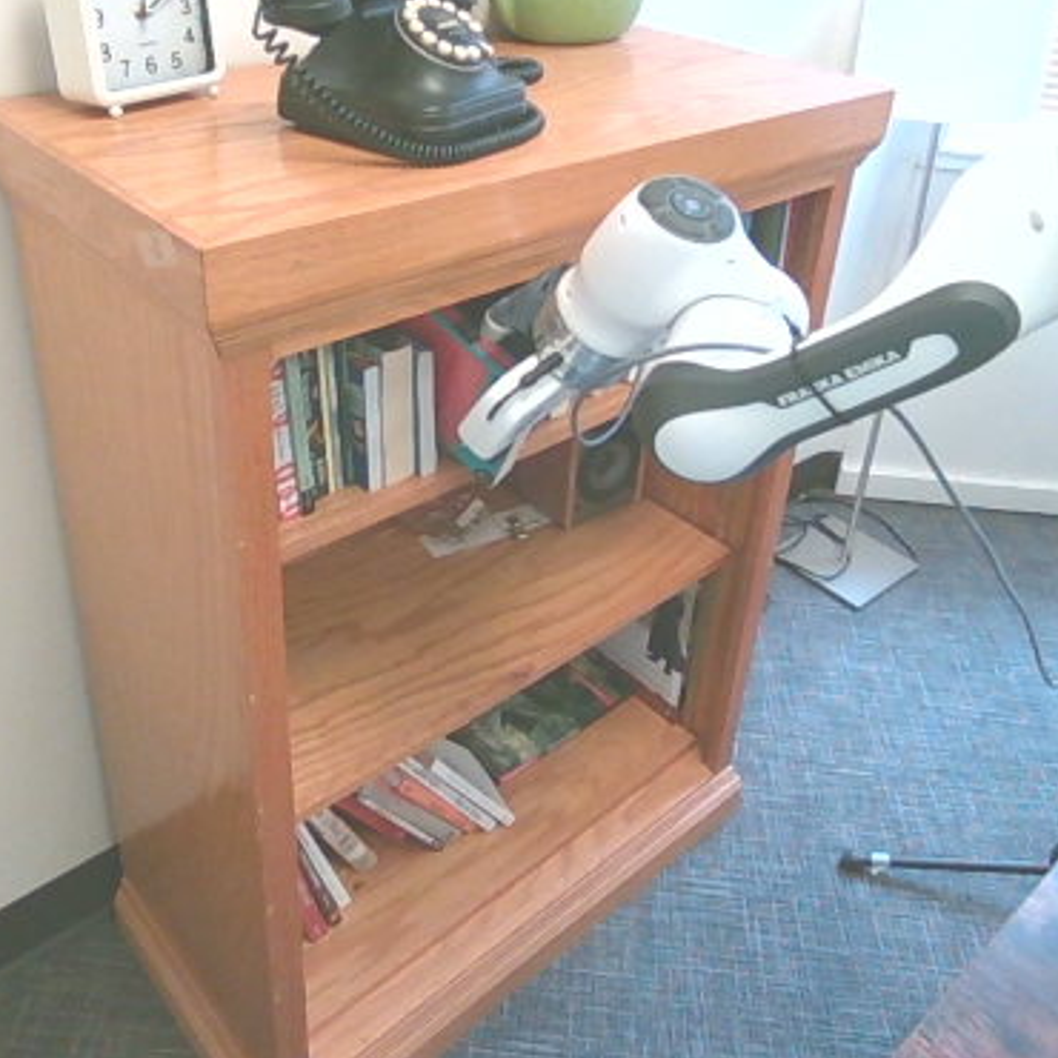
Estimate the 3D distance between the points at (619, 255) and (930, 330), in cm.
21.9
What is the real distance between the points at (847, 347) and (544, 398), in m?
0.258
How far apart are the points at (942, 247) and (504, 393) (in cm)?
33.4
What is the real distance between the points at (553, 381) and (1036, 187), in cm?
37.2
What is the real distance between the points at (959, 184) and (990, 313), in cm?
9.1
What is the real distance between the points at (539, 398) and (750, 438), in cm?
18.5
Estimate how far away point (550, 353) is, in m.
0.897
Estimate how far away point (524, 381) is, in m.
0.867
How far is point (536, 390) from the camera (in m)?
0.890
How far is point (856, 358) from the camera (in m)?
0.702
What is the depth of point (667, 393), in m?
0.771
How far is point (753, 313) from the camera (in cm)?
80.9
